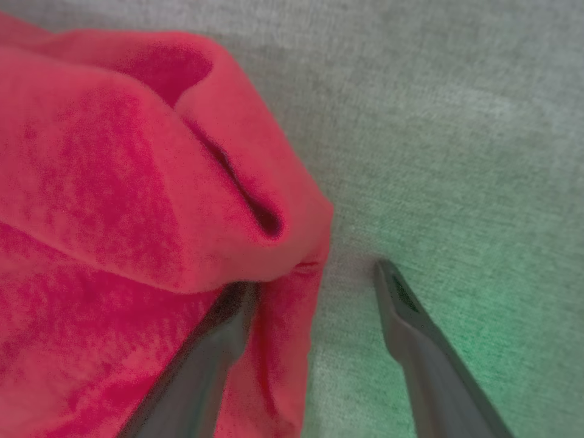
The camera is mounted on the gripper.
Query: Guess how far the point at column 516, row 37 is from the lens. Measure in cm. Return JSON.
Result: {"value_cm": 7}
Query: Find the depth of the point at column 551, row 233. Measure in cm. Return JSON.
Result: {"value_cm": 8}
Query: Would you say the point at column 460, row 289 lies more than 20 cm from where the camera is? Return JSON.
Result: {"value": false}
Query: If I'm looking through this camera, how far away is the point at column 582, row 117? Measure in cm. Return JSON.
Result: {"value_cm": 7}
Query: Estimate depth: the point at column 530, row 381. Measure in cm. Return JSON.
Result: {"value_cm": 9}
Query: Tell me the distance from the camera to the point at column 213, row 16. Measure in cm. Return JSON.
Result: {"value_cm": 9}
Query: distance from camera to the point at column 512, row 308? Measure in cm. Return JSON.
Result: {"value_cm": 9}
